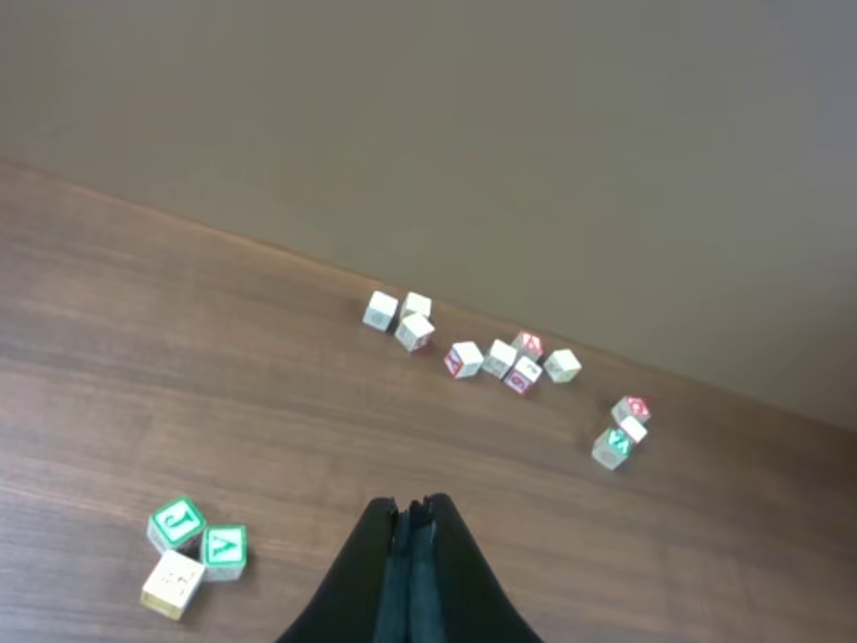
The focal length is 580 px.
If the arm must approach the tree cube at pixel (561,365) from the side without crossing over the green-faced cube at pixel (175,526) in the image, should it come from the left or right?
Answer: Right.
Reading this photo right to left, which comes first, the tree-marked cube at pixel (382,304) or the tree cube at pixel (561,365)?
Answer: The tree cube.
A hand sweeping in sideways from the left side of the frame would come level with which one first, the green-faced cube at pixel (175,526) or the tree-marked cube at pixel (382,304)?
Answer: The green-faced cube.
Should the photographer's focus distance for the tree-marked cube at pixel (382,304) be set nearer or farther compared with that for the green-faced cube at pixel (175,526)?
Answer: Farther.
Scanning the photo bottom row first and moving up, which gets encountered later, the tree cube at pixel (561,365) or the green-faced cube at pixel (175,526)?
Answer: The tree cube.
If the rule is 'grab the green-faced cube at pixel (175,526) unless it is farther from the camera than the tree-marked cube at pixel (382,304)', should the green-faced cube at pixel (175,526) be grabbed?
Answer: Yes.
